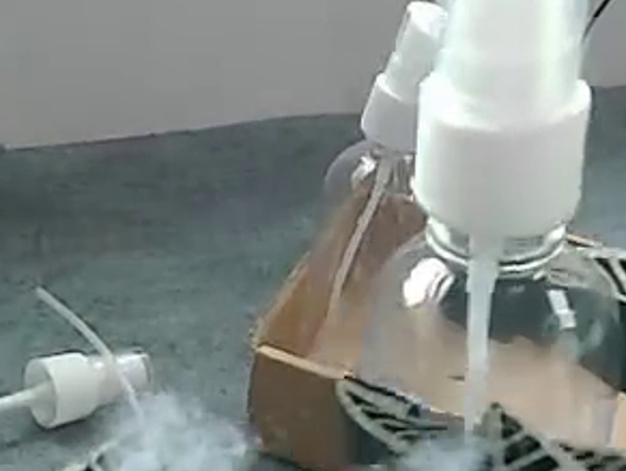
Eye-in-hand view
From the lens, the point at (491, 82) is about 12.7 centimeters away.
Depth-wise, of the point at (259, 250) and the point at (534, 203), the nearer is the point at (534, 203).
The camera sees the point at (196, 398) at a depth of 34.6 centimeters.
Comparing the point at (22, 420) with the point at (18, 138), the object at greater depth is the point at (18, 138).
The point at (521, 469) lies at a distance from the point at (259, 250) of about 34.0 centimeters.
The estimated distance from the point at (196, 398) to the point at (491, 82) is 24.1 centimeters.
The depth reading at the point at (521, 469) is 11.3 centimeters.
